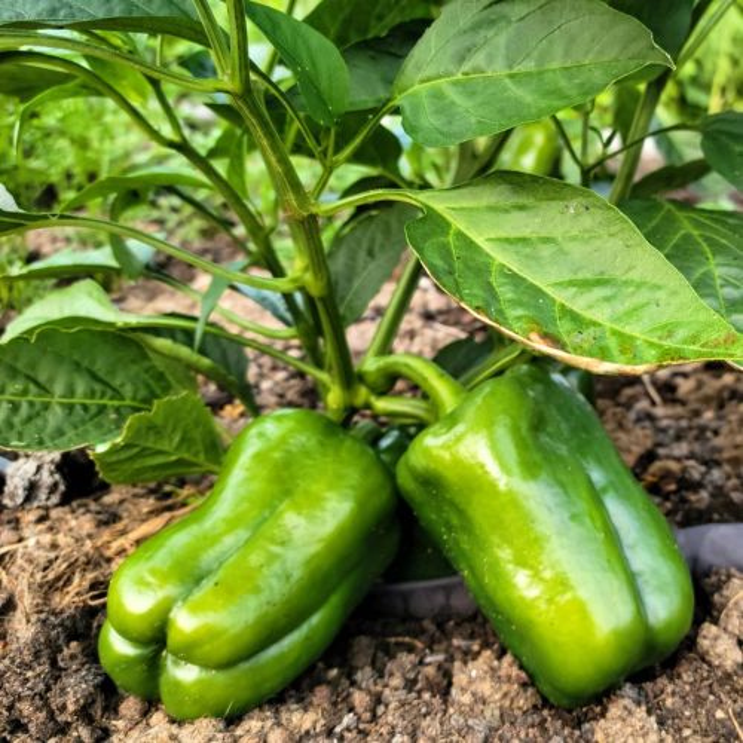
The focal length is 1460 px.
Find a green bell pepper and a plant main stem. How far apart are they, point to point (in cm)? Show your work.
Green bell pepper: pixel (546, 526), depth ≈ 44.3 cm
Plant main stem: pixel (306, 247), depth ≈ 47.1 cm
Gap in the image plane ≈ 11.4 cm
Depth gap = 47.1 − 44.3 = 2.8 cm
Straight-line distance = √(gap in the image plane² + depth gap²) = √(11.4² + 2.8²) = 11.7 cm
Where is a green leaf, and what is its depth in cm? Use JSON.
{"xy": [134, 185], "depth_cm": 50.4}
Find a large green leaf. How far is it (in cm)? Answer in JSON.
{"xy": [162, 443], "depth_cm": 48.8}
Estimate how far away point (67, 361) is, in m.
0.50
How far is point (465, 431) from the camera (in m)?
0.46
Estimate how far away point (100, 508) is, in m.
0.54
